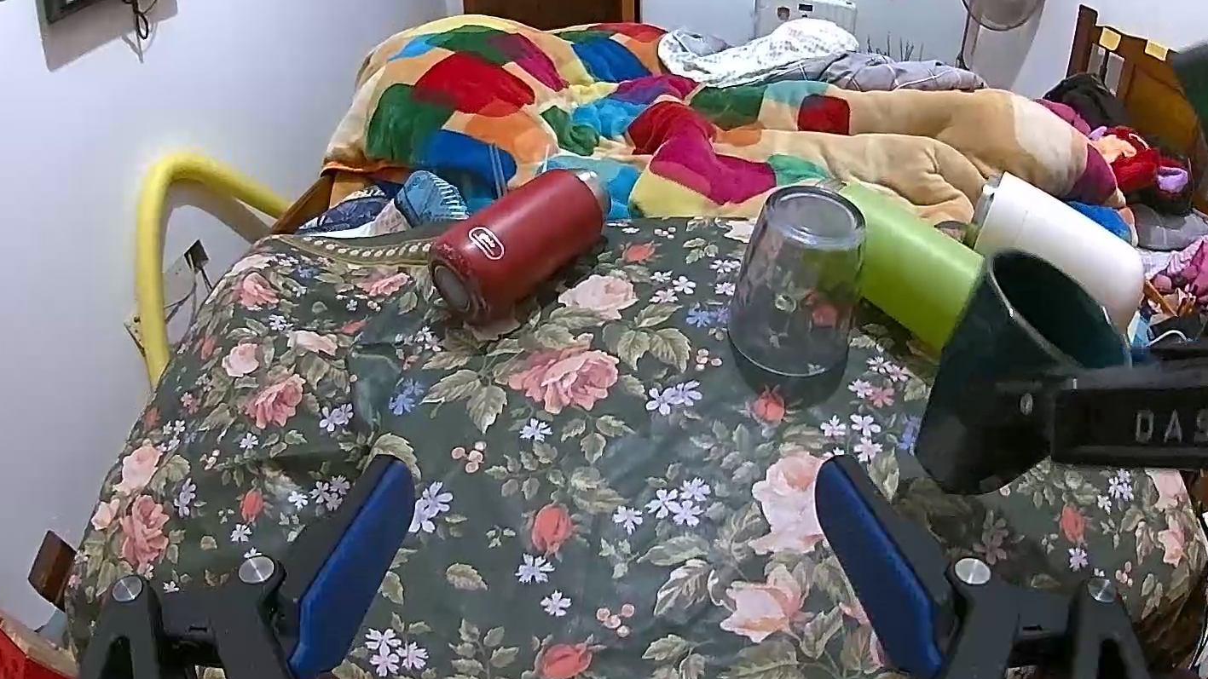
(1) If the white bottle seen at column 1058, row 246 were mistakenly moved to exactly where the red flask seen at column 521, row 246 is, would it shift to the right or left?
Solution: left
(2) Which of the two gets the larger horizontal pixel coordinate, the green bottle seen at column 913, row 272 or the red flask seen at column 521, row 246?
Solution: the green bottle
